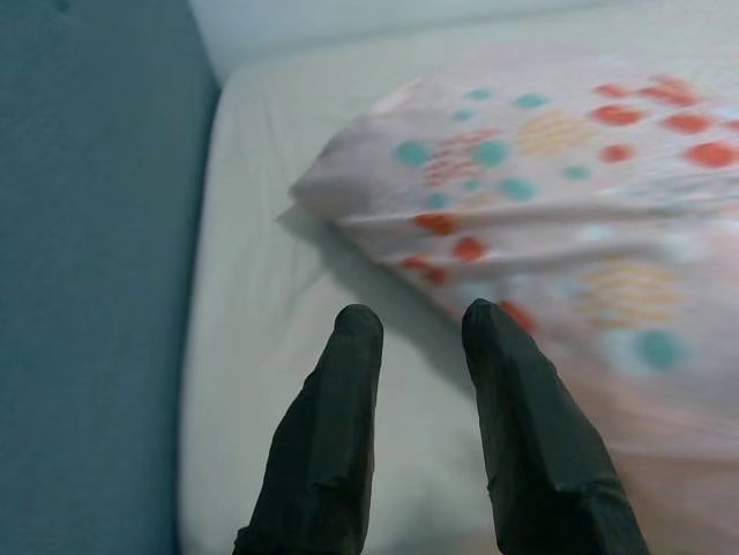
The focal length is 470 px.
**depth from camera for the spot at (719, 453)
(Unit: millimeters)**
265 millimeters.

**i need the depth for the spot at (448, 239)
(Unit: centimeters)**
38 centimeters.

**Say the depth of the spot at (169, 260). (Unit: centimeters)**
54 centimeters.

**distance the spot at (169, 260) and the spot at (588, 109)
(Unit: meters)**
0.46 meters.

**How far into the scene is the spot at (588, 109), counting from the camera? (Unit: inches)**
16 inches.

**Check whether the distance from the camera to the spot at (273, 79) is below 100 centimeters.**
Yes.

